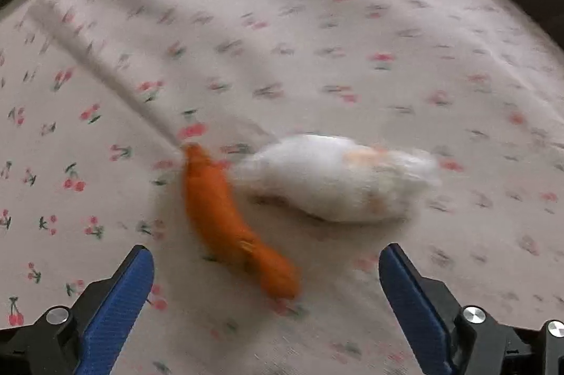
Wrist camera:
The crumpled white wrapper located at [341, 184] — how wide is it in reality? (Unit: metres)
0.04 m.
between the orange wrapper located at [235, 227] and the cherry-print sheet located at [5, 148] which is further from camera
The cherry-print sheet.
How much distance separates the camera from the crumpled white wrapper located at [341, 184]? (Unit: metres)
0.13 m.
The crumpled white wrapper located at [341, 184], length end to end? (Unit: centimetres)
9 cm.
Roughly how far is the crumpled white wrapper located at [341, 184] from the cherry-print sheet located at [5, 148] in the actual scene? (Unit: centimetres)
21 cm.
